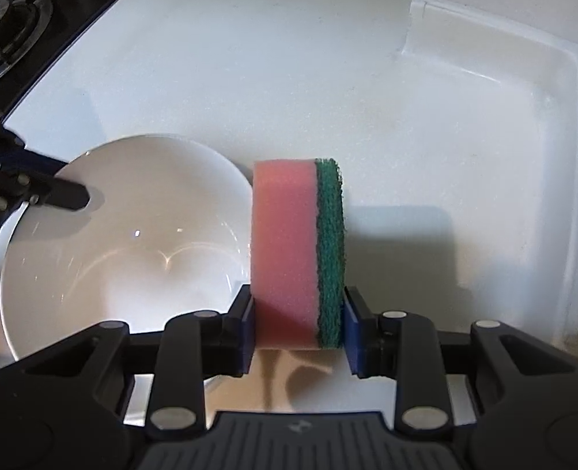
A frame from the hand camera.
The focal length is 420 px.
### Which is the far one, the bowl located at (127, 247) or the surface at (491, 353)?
The bowl located at (127, 247) lies farther out.

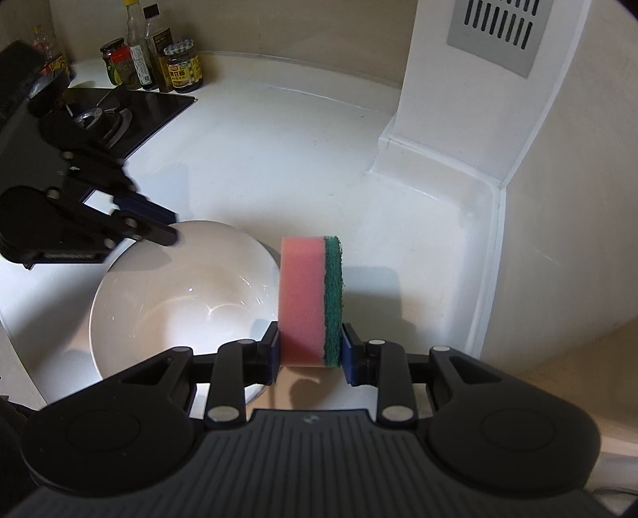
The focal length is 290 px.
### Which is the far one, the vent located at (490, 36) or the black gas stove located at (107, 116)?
The black gas stove lies farther out.

